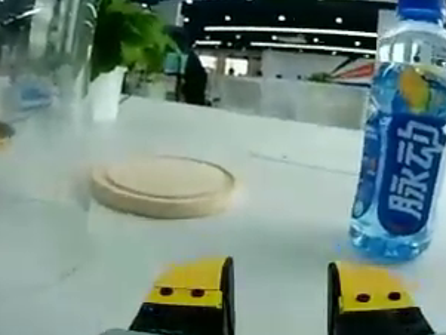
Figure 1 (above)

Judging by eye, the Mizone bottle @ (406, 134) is 18.5 cm from the camera.
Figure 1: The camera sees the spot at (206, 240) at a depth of 23.9 cm.
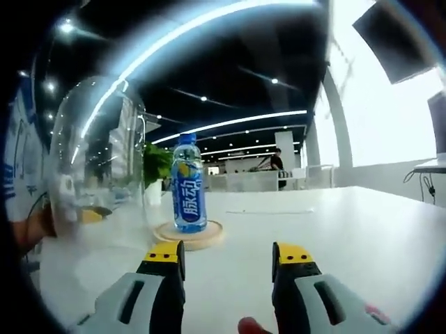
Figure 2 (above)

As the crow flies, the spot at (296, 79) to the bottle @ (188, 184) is 335.9 cm.
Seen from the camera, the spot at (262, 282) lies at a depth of 13.2 cm.
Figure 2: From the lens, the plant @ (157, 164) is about 60.9 cm away.
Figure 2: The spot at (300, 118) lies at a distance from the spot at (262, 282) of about 501.2 cm.
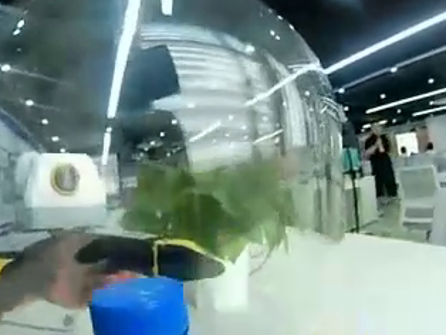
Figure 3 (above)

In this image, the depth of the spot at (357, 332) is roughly 40.0 cm.
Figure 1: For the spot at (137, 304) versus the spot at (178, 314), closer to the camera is the spot at (178, 314).
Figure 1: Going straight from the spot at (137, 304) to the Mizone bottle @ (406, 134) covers 19.8 cm.
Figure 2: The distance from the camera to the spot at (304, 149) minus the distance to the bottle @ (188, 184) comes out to 466.3 cm.
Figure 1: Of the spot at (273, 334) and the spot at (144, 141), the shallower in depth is the spot at (273, 334).
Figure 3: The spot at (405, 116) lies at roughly 497.7 cm from the camera.
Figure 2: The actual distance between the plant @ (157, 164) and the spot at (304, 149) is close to 537.5 cm.
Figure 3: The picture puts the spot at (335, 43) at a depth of 354.0 cm.
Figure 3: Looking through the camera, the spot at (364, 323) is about 42.6 cm away.
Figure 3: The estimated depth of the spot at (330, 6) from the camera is 284.1 cm.
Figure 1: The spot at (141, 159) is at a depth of 38.8 cm.
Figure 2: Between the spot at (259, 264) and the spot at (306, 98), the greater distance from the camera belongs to the spot at (306, 98).
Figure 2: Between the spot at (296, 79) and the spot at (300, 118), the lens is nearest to the spot at (296, 79).
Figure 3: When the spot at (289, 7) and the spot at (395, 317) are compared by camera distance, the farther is the spot at (289, 7).
